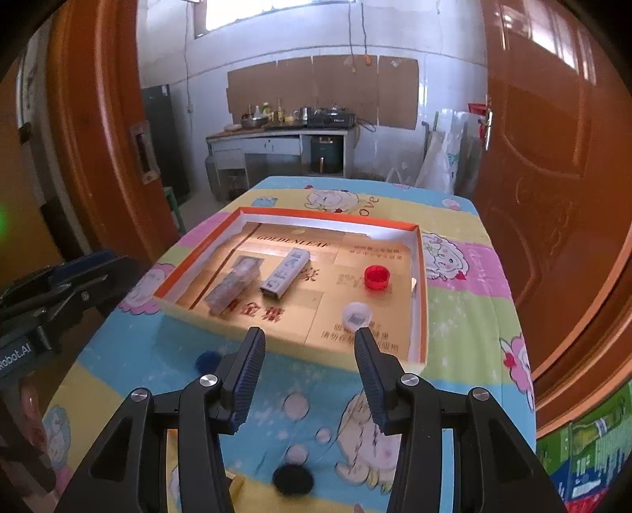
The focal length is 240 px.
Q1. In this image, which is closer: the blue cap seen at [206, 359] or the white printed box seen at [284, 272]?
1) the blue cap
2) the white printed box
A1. 1

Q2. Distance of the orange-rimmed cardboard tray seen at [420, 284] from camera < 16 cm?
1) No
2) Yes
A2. 1

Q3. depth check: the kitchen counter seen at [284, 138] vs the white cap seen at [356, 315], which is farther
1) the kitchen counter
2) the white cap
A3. 1

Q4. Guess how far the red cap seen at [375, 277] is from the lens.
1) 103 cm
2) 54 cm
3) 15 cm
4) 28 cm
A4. 4

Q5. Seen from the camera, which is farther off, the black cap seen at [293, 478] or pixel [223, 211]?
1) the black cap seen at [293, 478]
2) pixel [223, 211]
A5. 2

